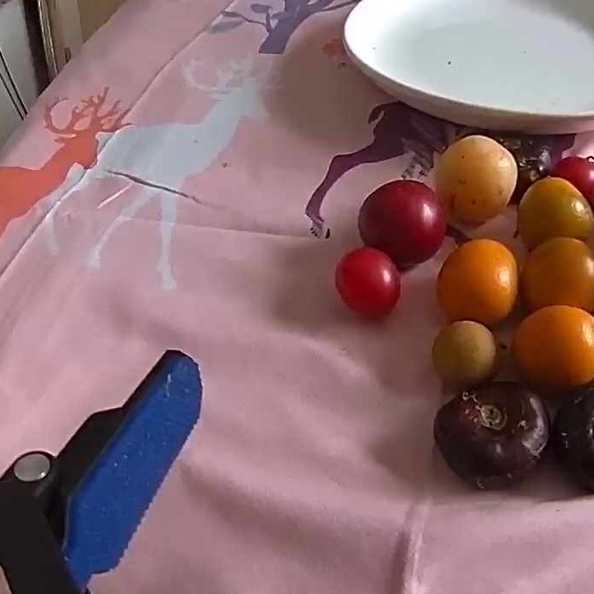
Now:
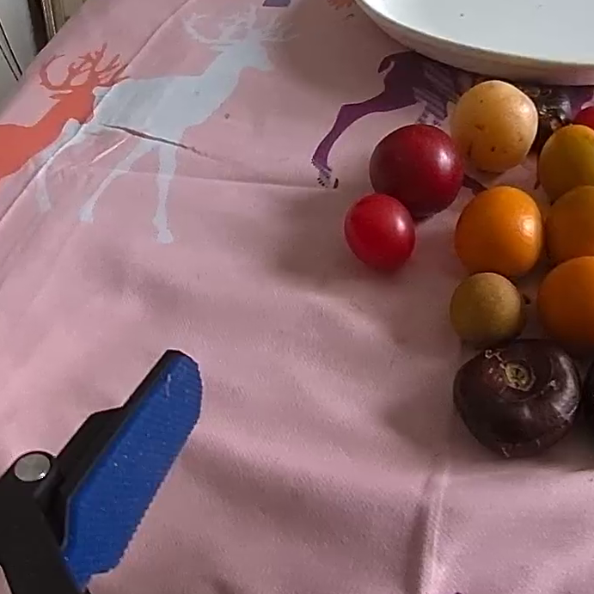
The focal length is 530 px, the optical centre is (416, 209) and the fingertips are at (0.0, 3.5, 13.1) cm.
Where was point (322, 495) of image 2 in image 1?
[316, 521]
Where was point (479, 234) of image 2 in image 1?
[459, 284]
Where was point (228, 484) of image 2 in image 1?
[229, 510]
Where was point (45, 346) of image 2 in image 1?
[57, 383]
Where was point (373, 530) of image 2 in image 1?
[361, 553]
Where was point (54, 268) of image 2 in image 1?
[64, 310]
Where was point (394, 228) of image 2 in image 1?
[380, 279]
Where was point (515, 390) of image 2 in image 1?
[489, 429]
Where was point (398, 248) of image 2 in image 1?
[384, 298]
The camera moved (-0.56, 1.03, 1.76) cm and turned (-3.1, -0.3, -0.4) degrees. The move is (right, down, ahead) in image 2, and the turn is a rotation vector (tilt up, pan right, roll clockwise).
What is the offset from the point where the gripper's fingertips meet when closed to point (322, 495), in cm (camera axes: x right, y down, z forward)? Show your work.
In image 1: (316, 521)
Lens distortion: too large to triangulate
Estimated depth ~ 14.9 cm
Right of the camera ~ -3.0 cm
Down from the camera ~ 9.1 cm
From the fingertips = (right, down, depth) - fingertips = (-3.0, 9.1, 14.9) - (0.0, 3.5, 13.1) = (-3.0, 5.6, 1.8) cm
Would closing now pinch that exact spot? no
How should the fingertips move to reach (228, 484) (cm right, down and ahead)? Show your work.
In image 1: (229, 510)
Lens distortion: too large to triangulate
Estimated depth ~ 15.1 cm
Right of the camera ~ -6.2 cm
Down from the camera ~ 9.1 cm
From the fingertips = (right, down, depth) - fingertips = (-6.2, 9.1, 15.1) - (0.0, 3.5, 13.1) = (-6.2, 5.6, 2.0) cm
Would closing now pinch that exact spot? no
